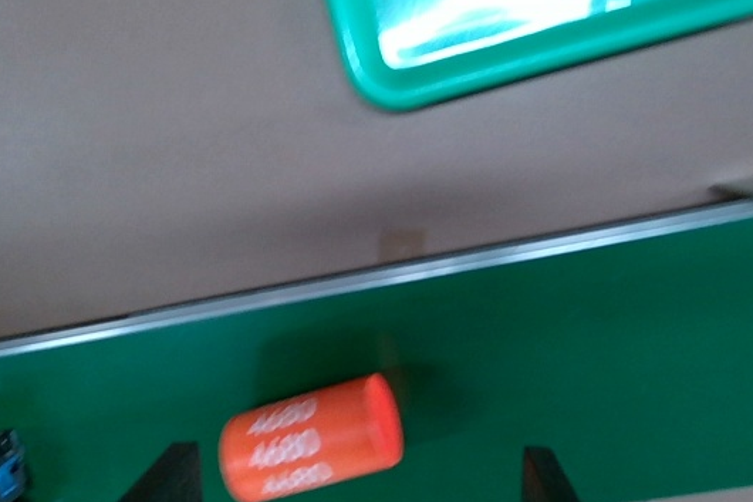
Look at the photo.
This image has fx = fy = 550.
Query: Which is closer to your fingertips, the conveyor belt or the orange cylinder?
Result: orange cylinder
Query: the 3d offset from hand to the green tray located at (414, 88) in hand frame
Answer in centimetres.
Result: 1.8 to the right, 13.6 up and 14.9 forward
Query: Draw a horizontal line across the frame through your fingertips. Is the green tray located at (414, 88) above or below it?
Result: above
